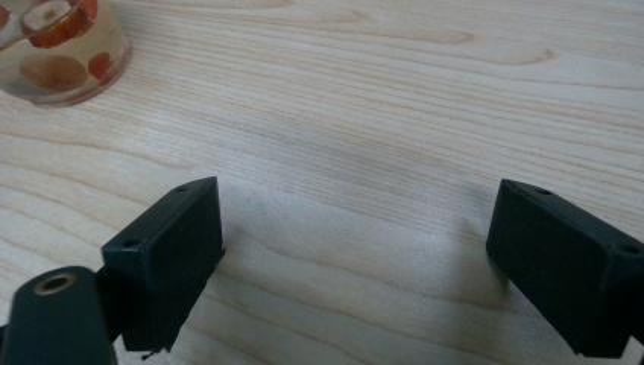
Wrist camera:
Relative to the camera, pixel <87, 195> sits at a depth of 111 millimetres.
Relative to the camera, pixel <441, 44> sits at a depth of 142 millimetres.
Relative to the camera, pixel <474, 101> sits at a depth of 128 millimetres.
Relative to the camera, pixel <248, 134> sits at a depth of 122 millimetres.
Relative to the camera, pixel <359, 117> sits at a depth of 125 millimetres.
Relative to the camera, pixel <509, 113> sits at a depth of 125 millimetres.
